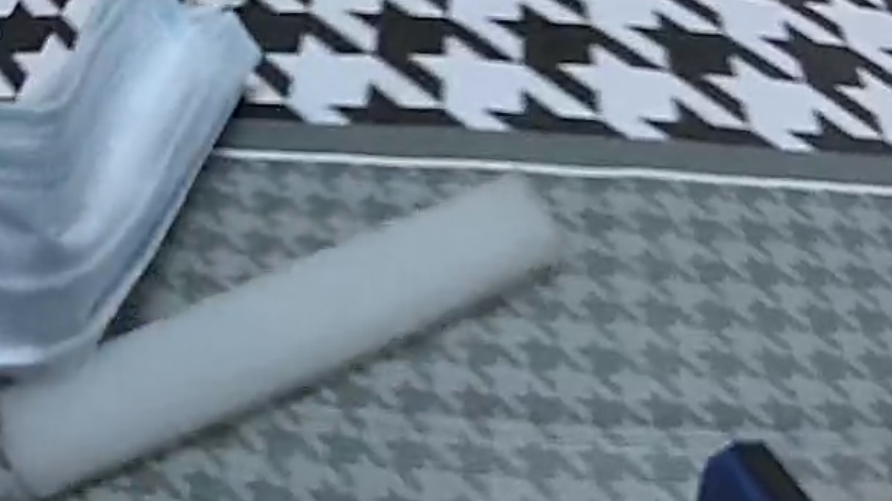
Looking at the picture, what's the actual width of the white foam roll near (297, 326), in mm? My estimate is 21 mm.
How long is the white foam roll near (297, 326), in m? I make the white foam roll near (297, 326) about 0.11 m.
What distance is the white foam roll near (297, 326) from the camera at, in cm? Depth: 15 cm.
